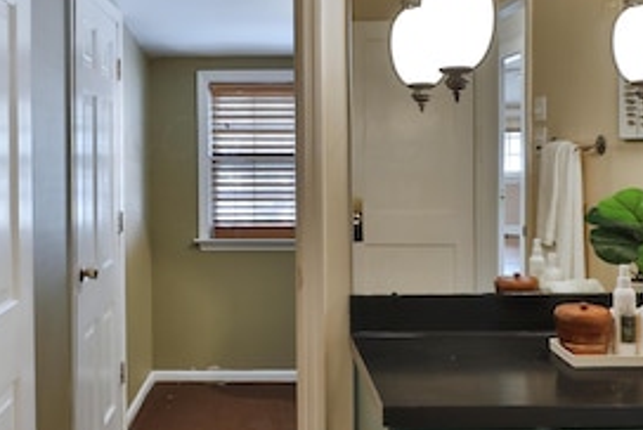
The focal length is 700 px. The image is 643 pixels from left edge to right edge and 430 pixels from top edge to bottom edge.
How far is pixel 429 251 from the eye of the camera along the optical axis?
1.96 metres

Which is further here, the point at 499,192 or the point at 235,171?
the point at 235,171

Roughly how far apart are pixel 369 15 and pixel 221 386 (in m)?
2.73

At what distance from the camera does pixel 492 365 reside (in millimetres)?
1701

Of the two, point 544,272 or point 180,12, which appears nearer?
point 544,272

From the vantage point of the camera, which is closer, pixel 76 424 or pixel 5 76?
pixel 5 76

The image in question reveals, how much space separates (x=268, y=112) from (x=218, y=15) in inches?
38.5

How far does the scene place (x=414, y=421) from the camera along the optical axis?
140cm

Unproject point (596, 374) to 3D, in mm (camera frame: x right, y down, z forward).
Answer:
(607, 346, 1669)

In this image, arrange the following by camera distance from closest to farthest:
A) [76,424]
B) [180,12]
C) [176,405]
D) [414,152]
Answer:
[414,152], [76,424], [180,12], [176,405]

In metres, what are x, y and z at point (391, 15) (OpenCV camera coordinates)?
(0.19, -0.55, 1.89)

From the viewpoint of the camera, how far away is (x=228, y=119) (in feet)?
13.5

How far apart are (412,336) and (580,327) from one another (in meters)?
0.42

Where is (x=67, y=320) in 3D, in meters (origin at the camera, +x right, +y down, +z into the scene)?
(-0.91, 0.37, 2.50)

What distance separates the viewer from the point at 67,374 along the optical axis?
249 cm

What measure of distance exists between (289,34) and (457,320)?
2.15 m

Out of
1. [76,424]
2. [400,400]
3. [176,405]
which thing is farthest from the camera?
[176,405]

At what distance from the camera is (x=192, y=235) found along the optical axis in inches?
162

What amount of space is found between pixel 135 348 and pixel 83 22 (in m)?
1.84

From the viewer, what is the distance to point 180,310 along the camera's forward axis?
13.5 feet

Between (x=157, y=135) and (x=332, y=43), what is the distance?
7.77ft

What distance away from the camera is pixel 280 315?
4.18 m

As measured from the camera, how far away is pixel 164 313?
411cm
